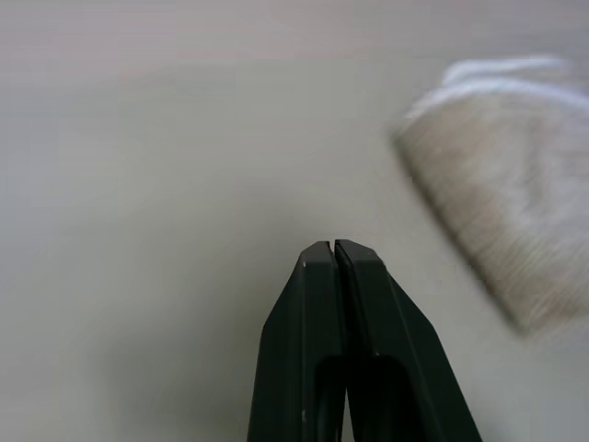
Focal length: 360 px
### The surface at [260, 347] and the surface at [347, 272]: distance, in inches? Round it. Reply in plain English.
About 1 inch.

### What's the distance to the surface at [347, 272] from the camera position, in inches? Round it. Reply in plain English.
Around 3 inches.

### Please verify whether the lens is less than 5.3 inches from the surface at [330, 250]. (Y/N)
Y.

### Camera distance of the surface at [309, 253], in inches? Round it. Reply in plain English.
I'd say 3 inches.

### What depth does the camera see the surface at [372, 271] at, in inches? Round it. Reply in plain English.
Maybe 3 inches.

